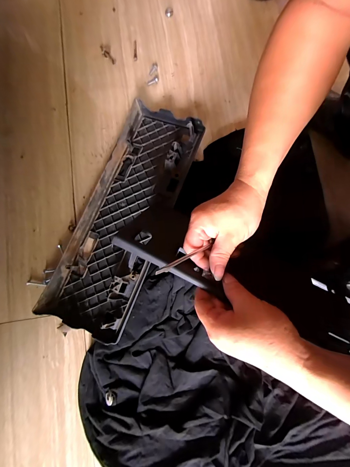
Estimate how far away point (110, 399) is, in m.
0.393
